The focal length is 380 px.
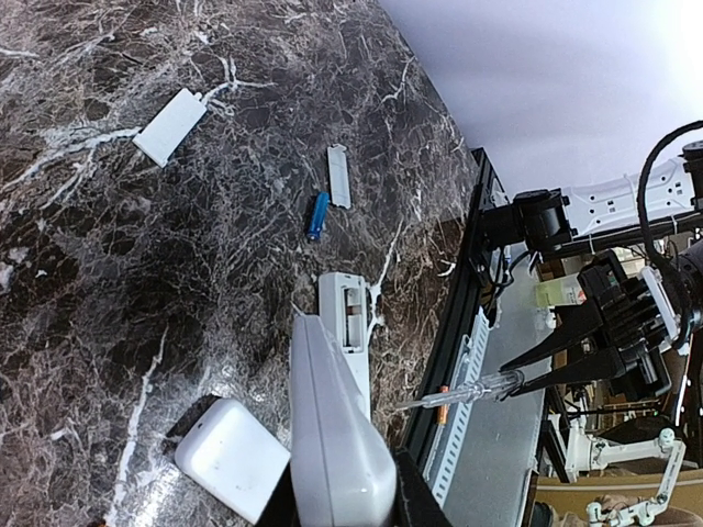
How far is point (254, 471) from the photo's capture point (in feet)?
0.65

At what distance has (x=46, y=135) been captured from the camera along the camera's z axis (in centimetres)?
15.5

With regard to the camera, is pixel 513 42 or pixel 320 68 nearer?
pixel 320 68

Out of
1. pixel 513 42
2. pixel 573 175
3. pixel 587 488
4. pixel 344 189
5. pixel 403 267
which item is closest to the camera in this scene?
pixel 344 189

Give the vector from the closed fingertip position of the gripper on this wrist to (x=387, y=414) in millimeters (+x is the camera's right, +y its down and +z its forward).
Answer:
(39, 83, 233)

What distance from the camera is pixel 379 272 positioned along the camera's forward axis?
35.6cm

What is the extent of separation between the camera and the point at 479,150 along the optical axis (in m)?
0.68

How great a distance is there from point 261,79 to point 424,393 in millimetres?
343

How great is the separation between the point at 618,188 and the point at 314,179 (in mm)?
408

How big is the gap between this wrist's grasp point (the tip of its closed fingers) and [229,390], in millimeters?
147

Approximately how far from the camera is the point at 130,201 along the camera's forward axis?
0.628ft

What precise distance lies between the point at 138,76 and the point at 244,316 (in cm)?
17.6

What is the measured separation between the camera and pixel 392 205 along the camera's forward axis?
1.293 ft

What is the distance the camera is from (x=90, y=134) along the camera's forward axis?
176mm

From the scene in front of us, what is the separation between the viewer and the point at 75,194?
16.7cm

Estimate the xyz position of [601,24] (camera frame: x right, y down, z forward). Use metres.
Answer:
(0.428, -0.397, 0.430)

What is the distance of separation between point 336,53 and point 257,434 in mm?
381

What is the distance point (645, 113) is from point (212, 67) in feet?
2.33

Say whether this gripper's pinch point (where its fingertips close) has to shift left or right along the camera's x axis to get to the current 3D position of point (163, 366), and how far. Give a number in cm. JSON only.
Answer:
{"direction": "left", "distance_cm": 10.3}

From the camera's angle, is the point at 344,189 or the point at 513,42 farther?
the point at 513,42

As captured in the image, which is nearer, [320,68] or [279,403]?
[279,403]

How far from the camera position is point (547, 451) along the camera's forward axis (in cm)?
74.7

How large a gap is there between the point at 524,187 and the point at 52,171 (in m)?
0.79

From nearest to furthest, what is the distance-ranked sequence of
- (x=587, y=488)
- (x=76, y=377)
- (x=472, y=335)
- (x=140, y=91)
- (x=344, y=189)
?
(x=76, y=377), (x=140, y=91), (x=344, y=189), (x=472, y=335), (x=587, y=488)

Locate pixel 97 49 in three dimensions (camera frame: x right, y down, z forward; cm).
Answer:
(-15.8, -13.8, 17.9)

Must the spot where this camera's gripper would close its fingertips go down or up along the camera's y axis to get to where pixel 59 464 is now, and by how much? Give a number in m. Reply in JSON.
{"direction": "down", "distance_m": 0.046}

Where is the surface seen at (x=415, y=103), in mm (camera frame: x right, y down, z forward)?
(105, -230, 498)
